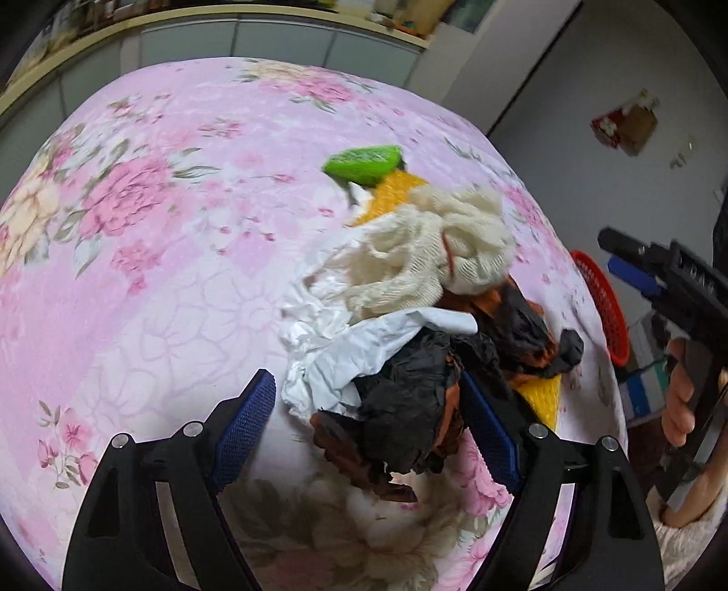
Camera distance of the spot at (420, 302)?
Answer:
105 mm
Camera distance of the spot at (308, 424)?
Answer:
112 mm
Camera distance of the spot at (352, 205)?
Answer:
190 mm
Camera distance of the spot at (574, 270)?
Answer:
275 mm
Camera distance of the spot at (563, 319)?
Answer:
219 mm
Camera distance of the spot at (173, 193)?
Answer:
144 mm
